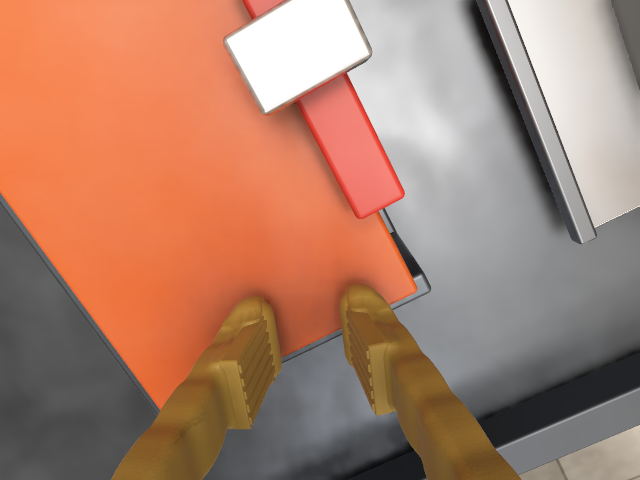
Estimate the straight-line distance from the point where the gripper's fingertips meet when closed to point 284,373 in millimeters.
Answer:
115

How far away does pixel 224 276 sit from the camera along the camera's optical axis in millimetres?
171

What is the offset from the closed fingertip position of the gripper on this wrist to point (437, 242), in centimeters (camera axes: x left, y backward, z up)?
(-7.1, -8.1, 3.3)

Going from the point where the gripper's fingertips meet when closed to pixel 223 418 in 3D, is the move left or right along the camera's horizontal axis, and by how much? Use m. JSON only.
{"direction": "left", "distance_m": 0.025}

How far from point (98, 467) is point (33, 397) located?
2.50 inches

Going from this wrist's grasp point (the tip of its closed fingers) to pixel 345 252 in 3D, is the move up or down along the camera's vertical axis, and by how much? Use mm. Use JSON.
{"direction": "up", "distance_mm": 30}

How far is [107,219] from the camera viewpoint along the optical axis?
0.541 ft

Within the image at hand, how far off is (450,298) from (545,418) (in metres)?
0.087

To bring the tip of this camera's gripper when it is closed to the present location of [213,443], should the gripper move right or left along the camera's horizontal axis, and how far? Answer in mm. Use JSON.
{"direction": "left", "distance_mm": 26}

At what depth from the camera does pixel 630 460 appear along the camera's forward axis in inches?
53.38

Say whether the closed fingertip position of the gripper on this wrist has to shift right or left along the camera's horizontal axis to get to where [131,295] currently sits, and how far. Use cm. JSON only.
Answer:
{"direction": "left", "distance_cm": 7.0}

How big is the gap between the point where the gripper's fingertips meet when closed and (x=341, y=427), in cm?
14.4

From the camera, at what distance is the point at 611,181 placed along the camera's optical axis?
0.754 ft

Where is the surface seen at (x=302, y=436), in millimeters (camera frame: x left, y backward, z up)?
(11, -289, -128)

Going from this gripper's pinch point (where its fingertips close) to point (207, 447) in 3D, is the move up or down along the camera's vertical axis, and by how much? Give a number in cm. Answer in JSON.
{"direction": "down", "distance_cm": 2.2}

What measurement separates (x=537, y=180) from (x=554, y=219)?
2.5 centimetres

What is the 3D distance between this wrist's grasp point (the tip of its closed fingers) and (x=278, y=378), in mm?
118

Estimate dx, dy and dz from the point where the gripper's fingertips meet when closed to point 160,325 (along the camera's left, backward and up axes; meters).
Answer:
(0.060, -0.003, 0.001)

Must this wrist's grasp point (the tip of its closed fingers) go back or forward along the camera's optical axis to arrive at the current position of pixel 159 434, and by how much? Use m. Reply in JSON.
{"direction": "back", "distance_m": 0.065}

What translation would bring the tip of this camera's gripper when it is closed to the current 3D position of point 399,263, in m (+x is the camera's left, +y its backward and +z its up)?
(-0.034, 0.003, 0.026)
